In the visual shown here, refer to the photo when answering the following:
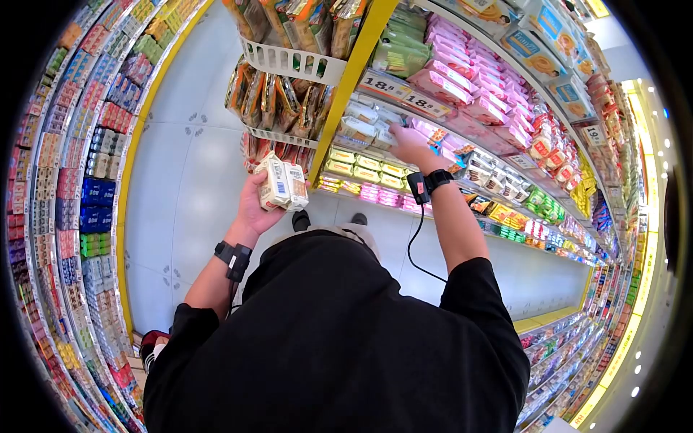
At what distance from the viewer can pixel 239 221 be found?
0.42m

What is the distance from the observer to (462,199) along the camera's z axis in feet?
1.38

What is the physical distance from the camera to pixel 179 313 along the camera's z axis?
290 millimetres

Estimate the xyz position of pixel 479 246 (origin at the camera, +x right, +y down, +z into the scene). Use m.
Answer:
(0.265, 0.047, 0.375)

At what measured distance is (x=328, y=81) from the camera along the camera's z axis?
1.267 feet

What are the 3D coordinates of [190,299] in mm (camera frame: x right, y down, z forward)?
(-297, 149, 336)

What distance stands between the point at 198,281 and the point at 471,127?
667mm

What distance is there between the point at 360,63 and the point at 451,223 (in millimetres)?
345

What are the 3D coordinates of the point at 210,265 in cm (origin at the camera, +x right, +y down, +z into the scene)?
(-26.3, 8.6, 37.7)

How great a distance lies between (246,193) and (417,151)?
1.268ft

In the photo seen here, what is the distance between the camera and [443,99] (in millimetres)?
342

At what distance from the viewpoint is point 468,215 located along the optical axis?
1.316 feet

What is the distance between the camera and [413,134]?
0.50 metres

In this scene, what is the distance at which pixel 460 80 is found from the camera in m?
0.30

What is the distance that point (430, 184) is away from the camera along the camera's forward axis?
1.488 feet

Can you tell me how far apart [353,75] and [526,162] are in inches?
19.84

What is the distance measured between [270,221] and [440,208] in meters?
0.36

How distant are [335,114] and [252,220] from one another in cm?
30.5
